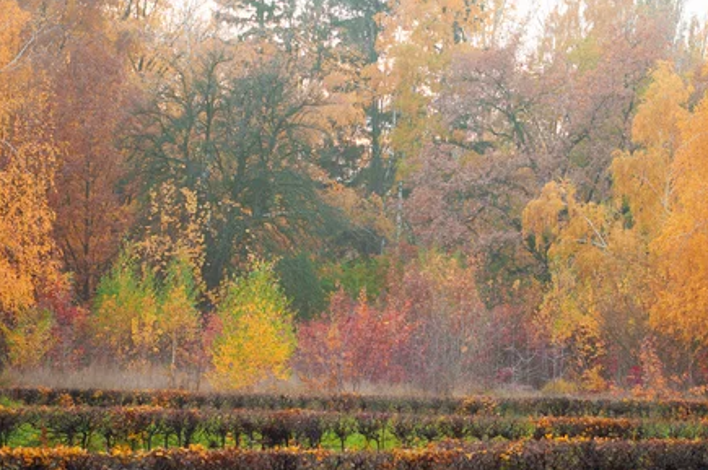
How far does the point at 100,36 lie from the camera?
32389 millimetres

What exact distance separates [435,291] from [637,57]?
14876mm

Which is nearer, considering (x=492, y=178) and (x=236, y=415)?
(x=236, y=415)

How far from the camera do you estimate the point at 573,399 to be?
54.6ft

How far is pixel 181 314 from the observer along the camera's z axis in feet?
71.3

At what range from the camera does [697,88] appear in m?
32.0

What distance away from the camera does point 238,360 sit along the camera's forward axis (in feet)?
61.8

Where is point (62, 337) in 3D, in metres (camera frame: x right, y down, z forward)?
(-7.26, 2.56, 22.30)

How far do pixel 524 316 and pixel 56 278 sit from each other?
528 inches

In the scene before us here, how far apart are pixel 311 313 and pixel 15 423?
65.5 ft

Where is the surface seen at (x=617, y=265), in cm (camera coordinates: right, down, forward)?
(783, 92, 2606)

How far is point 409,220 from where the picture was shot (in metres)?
35.0

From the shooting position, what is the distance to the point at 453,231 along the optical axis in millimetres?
33223

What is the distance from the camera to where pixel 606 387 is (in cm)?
2288

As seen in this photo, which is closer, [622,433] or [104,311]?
[622,433]

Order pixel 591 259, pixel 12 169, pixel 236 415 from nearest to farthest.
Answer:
pixel 236 415, pixel 12 169, pixel 591 259

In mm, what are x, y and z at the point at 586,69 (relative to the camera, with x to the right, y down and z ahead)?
(9586, -6836, 36391)

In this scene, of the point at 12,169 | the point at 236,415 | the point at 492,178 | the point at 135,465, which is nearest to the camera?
the point at 135,465

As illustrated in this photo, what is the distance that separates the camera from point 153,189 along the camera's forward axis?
31.3m

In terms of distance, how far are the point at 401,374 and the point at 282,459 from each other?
13.7 metres

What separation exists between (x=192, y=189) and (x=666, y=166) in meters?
16.1

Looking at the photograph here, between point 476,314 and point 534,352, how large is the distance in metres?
3.53

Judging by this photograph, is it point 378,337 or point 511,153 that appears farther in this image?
point 511,153
